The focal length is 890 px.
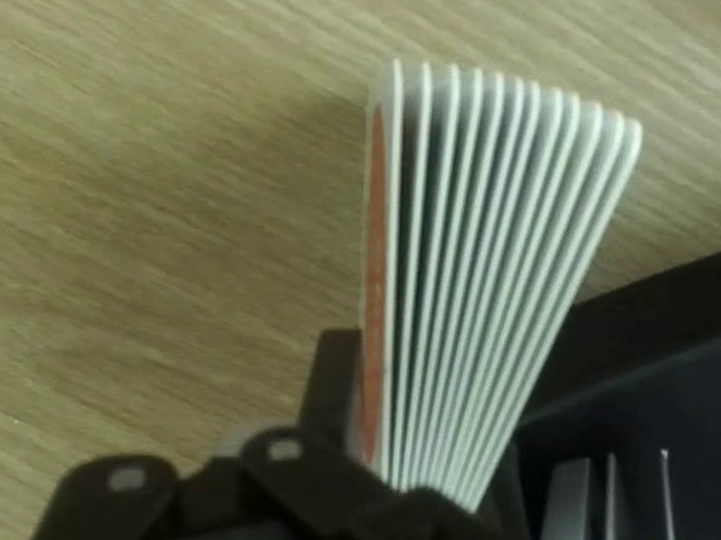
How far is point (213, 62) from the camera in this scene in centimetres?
24.5

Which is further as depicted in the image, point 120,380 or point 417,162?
point 120,380

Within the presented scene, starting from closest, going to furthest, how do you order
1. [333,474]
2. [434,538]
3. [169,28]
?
1. [434,538]
2. [333,474]
3. [169,28]

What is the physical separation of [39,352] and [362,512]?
0.595ft

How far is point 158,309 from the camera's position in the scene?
25.4cm

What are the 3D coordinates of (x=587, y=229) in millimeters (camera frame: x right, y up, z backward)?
(40, 7, -154)

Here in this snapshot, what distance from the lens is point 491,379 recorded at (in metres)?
0.16

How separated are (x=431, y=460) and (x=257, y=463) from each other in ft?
0.17

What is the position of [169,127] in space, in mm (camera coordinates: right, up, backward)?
(-51, 39, -247)

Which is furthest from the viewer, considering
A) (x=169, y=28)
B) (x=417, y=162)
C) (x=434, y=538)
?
(x=169, y=28)

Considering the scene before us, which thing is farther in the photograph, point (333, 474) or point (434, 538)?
point (333, 474)

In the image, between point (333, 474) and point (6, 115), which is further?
point (6, 115)

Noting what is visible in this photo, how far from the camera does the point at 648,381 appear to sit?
10.31 inches

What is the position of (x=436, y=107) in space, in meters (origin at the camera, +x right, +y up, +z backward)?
(0.013, 0.028, -0.150)

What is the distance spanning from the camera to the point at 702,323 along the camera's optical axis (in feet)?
0.67

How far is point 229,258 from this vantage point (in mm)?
253

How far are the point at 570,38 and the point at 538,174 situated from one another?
114mm

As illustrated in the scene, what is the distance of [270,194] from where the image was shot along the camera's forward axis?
0.25 metres

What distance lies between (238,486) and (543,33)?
0.18m

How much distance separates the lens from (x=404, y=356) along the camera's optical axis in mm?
154

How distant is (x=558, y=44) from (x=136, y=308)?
0.14 meters

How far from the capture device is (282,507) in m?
0.11

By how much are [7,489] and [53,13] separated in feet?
0.43
